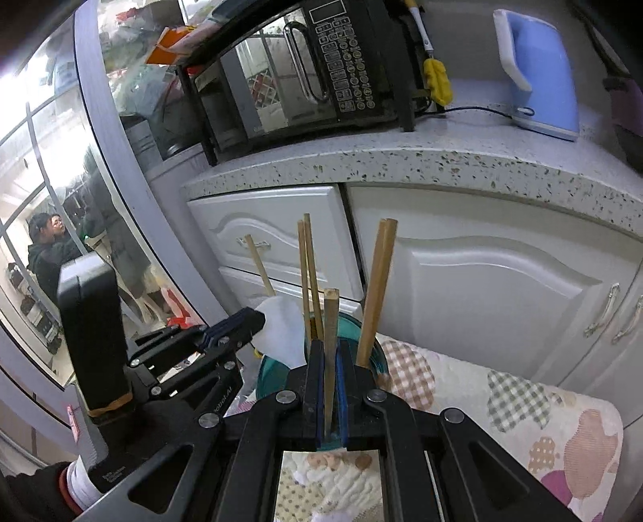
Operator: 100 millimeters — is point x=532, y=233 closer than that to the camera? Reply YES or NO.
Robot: NO.
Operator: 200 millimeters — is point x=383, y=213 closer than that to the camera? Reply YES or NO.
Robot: NO.
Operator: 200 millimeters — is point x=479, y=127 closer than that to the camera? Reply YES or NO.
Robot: NO.
